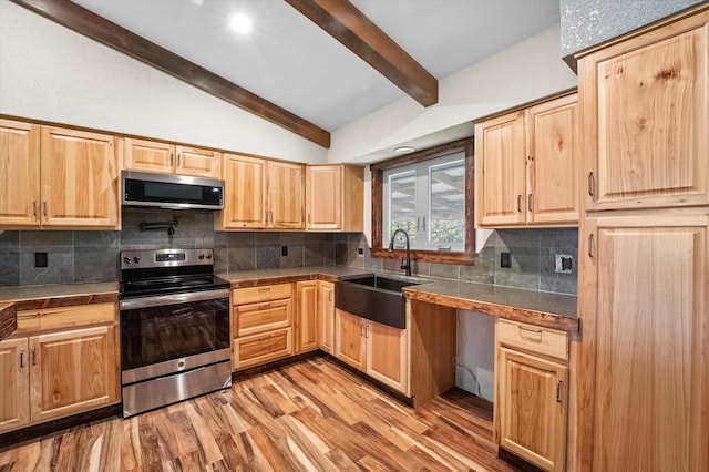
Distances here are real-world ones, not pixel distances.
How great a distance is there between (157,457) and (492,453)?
199 centimetres

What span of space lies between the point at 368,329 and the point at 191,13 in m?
2.65

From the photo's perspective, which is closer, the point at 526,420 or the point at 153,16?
the point at 526,420

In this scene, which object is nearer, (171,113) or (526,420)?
(526,420)

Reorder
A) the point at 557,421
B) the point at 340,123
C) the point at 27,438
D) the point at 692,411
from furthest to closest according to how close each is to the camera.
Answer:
the point at 340,123 > the point at 27,438 > the point at 557,421 > the point at 692,411

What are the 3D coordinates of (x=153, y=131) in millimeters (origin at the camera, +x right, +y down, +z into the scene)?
(-1643, -856, 2475)

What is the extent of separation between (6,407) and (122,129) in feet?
6.46

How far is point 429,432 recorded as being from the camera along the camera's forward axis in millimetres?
2014

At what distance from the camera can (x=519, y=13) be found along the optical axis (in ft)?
5.51

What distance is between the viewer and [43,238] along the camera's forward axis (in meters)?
2.35

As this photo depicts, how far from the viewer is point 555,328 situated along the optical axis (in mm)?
1510

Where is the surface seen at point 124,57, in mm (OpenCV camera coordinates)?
(-1803, -1404, 2375)

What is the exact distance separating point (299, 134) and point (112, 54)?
1630 millimetres

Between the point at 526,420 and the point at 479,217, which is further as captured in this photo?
the point at 479,217

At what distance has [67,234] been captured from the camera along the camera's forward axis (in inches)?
95.7

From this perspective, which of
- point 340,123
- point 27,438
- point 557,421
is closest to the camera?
point 557,421

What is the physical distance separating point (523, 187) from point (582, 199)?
0.54 m

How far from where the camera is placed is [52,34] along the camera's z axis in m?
2.12

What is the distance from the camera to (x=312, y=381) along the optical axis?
2699 millimetres

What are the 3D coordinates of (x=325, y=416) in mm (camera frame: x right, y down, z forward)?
(-212, 1300, 2186)

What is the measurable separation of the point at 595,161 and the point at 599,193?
0.14m

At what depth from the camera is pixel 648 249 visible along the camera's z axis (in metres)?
1.22

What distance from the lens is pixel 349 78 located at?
250cm
